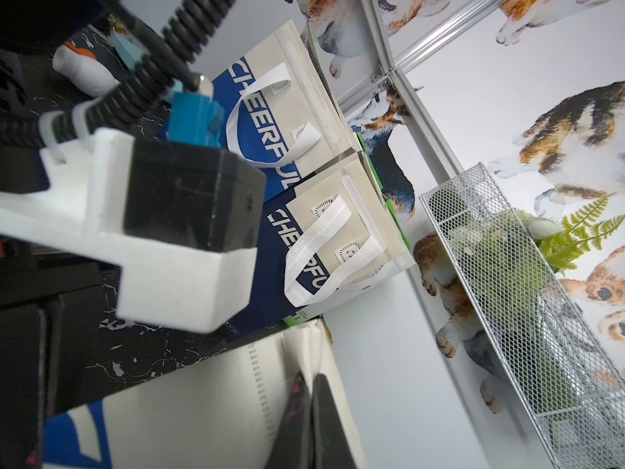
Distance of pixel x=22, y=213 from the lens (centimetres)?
About 7.0 centimeters
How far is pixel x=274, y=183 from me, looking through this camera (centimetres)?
About 37.7 centimeters
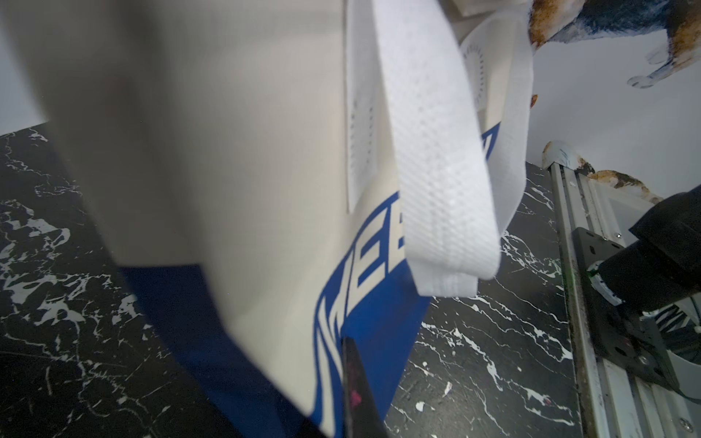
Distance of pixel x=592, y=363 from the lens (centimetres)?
About 25.6 centimeters
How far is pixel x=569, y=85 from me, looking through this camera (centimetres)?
About 45.2 centimeters
